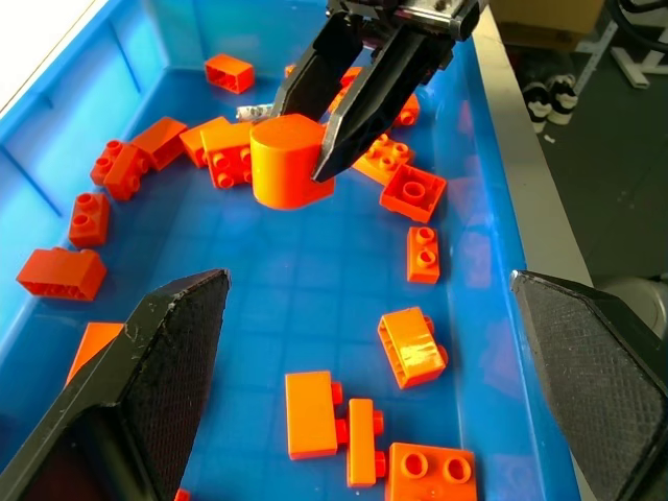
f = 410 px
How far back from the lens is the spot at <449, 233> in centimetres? 22.5 cm
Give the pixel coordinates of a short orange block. <283, 162>
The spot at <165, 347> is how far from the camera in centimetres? 6.6 cm
